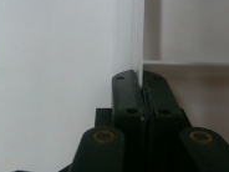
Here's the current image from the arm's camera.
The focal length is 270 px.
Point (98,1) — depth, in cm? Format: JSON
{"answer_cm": 19.4}
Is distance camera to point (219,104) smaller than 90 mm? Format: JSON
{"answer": false}
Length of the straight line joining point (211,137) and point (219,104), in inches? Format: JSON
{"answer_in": 4.8}
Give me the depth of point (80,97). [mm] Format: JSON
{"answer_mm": 192}
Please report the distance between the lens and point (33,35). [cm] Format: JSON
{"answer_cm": 19.3}
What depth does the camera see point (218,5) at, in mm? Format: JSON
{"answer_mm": 194}
